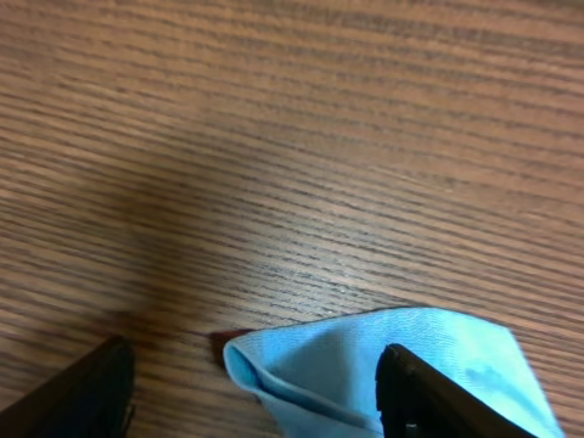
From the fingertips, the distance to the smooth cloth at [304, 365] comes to 2.2 centimetres.
